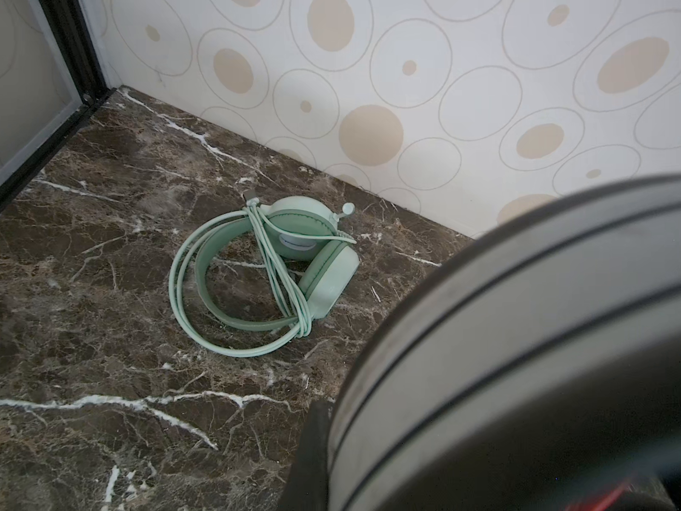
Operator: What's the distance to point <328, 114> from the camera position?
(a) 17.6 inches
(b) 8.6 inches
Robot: a
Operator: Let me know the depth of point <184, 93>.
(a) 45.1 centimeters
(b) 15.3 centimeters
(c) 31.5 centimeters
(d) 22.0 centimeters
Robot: a
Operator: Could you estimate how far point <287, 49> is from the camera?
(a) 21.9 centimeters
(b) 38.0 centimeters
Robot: b
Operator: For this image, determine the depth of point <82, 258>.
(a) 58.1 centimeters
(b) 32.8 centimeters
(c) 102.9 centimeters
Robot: b
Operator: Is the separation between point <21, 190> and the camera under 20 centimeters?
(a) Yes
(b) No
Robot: b
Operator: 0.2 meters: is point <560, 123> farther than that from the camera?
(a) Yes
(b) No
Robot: a
